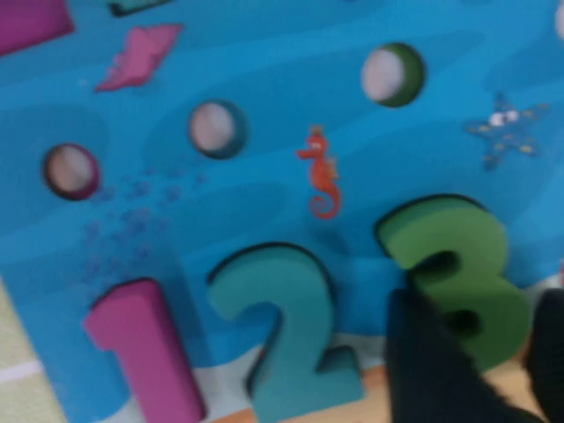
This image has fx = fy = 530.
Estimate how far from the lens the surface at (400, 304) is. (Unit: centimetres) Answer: 10.6
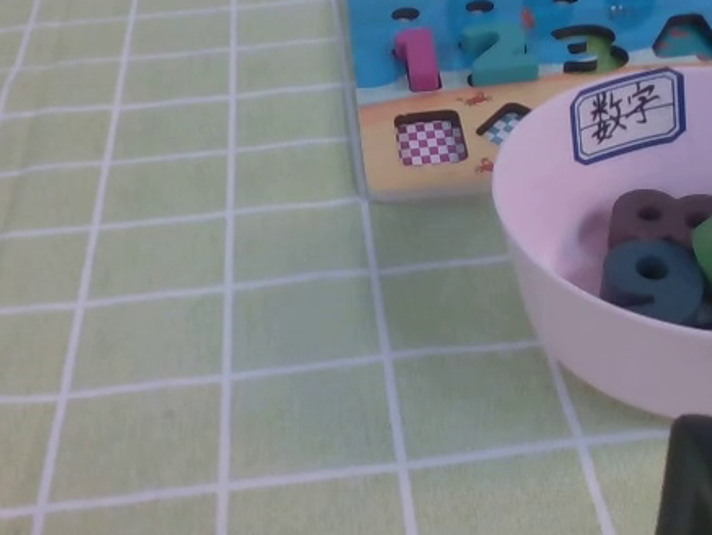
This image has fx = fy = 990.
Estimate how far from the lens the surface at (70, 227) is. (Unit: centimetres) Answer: 35.3
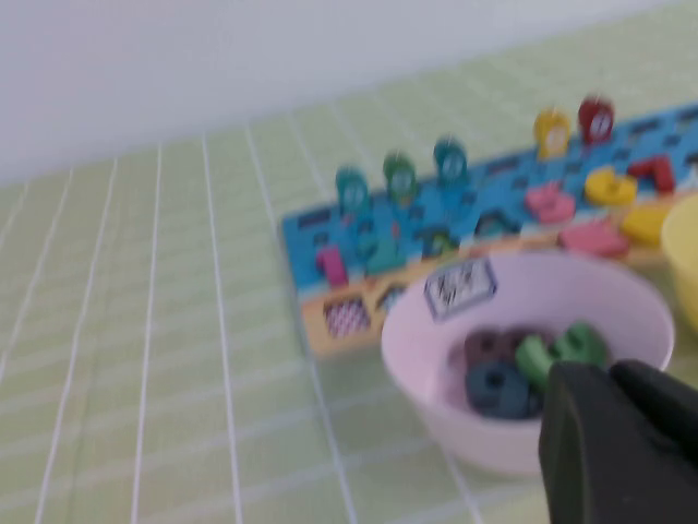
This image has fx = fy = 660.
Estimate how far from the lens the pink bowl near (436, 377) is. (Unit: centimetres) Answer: 32.6
